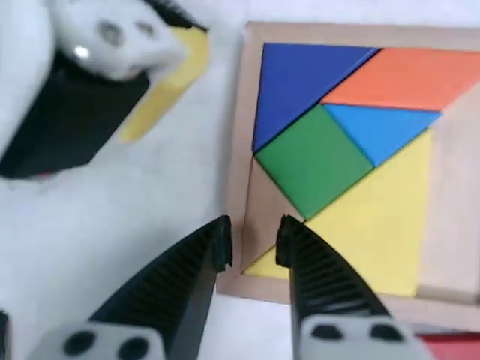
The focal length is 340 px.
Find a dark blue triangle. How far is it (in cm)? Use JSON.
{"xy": [300, 71], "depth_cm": 16.1}
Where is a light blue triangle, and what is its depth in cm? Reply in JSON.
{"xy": [382, 127], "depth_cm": 15.6}
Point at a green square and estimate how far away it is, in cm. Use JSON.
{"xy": [315, 160], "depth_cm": 15.9}
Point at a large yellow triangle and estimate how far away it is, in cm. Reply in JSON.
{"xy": [375, 226], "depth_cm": 15.6}
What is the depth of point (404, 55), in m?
0.156
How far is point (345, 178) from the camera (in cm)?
15.8
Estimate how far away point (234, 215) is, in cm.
16.4
